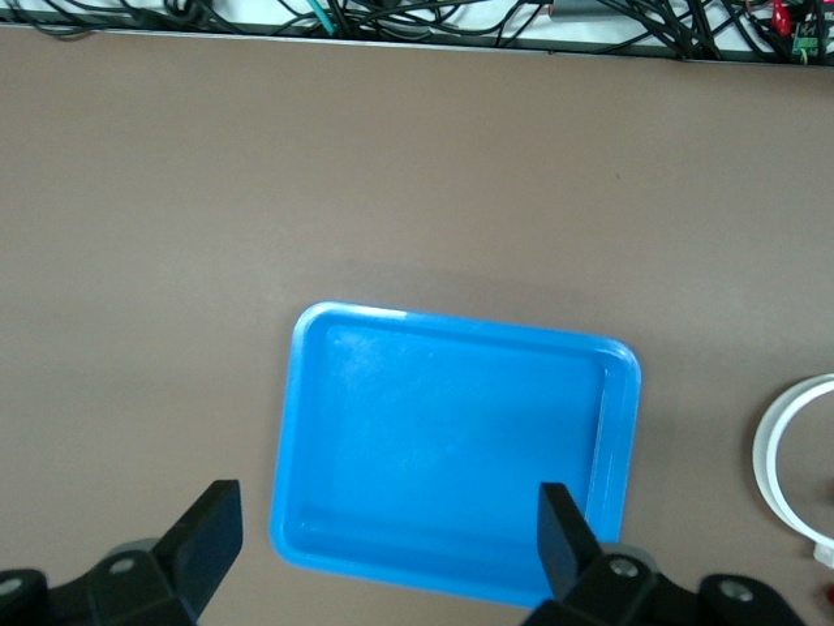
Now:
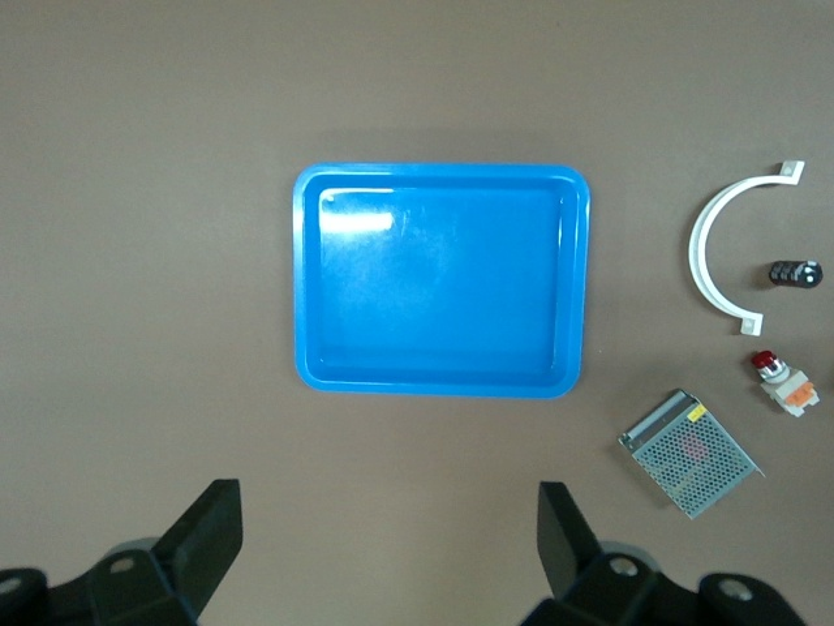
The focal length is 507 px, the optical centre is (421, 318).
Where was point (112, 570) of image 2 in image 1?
on the gripper
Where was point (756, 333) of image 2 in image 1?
[832, 563]
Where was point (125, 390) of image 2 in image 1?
[64, 528]
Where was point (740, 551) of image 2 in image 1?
out of view
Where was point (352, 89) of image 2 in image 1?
[377, 218]
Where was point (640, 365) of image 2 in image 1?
[685, 580]
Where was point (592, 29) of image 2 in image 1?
[656, 185]
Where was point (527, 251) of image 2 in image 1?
[559, 425]
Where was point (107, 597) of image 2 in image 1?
on the gripper
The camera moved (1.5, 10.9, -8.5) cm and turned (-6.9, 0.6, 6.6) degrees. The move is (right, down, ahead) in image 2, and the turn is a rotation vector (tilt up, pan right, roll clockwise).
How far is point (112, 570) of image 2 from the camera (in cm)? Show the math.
Same point in image 1: it moves with the camera, so can't triangulate
Estimated depth ~ 10.2 cm
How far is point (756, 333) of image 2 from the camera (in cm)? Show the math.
Same point in image 1: (832, 563)
Lens distortion: small
Without the rotation = (832, 563) rotated by (6.9, -0.6, -6.6) degrees = (827, 445)
Disparity in y = 445 - 333 = 112 px
Pixels from centre = 445 - 318 = 127 px
Depth = (focal length * move down - pixels from centre * move ahead) / disparity = (507 * 10.9 - 127 * (-8.5)) / 112 = (5526.3 - (-1079.5)) / 112 = 6605.8 / 112 = 59.0 cm
